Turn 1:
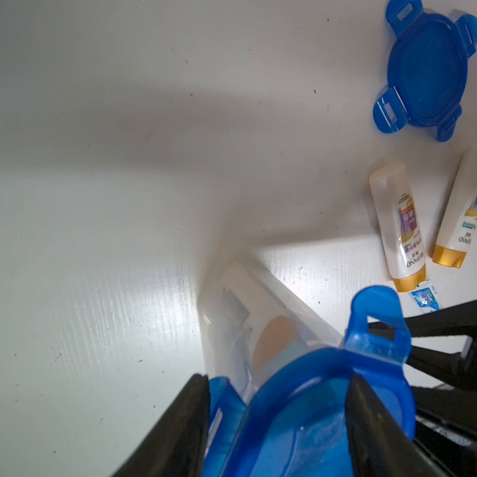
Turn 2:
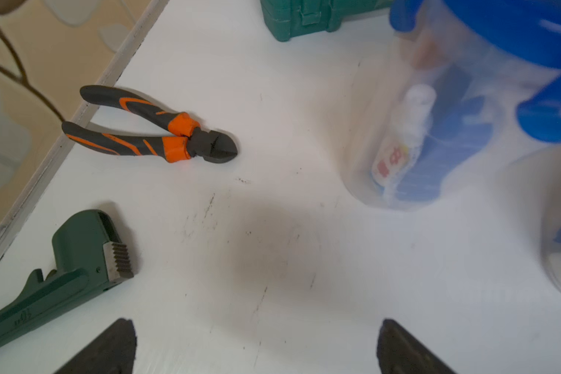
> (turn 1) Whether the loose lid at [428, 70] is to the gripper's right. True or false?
True.
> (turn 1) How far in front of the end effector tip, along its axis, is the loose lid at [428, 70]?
I'd say 21.1 cm.
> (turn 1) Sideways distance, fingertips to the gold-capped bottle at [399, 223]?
11.2 cm right.
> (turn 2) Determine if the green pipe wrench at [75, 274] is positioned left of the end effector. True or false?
True.
